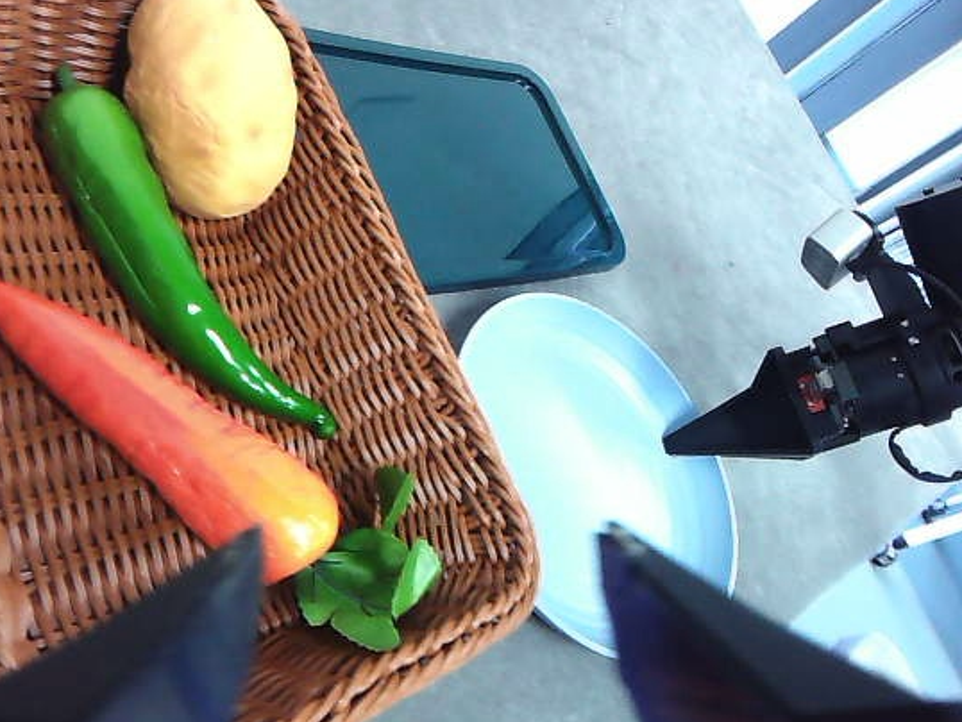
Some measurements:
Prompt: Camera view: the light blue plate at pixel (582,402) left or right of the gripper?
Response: Right, that's it.

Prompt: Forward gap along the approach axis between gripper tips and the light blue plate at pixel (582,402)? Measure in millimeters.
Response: Roughly 315mm ahead of the tips.

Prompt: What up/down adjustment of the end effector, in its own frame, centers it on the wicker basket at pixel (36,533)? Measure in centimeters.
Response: The gripper should go 6.1cm down.

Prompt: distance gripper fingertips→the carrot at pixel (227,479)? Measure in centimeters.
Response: 14.7cm in a straight line.

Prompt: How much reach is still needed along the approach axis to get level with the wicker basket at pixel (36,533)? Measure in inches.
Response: I'd say 4.3in.

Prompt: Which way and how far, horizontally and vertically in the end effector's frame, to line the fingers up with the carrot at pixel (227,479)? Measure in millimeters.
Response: It's 67mm left and 49mm down in the gripper's frame.

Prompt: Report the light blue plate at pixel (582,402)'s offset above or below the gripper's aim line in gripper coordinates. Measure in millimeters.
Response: Shift 99mm down.

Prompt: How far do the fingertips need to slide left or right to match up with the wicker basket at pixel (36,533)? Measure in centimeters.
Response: Looks like 12.4cm left.

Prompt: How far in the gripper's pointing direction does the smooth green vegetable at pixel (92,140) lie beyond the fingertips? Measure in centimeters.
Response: Approximately 19.0cm.

